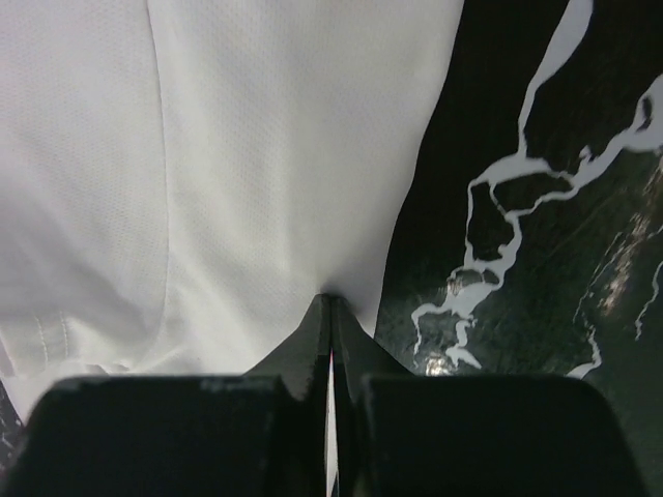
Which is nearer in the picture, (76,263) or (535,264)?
(535,264)

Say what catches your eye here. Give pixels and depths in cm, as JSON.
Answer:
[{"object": "white cloth", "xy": [207, 156], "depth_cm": 12.9}]

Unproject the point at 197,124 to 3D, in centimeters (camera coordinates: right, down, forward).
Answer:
(-4.2, -3.9, 12.4)

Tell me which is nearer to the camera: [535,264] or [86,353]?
[535,264]

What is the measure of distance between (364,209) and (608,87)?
0.069m

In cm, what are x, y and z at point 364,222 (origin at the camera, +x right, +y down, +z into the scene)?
(0.9, -1.0, 12.9)

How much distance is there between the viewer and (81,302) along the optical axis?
18.6 centimetres

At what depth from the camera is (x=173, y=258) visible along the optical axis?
6.36 inches

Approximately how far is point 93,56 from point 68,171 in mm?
48

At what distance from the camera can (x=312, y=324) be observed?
0.367 ft

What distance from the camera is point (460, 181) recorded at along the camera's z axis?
11.5cm

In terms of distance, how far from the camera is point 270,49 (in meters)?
0.106

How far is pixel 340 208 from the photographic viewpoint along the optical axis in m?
0.129

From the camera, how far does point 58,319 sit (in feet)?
0.630

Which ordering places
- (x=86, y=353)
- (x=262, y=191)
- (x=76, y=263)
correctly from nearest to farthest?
(x=262, y=191), (x=76, y=263), (x=86, y=353)

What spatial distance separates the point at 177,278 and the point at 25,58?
8.9 centimetres

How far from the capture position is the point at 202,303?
0.168 meters
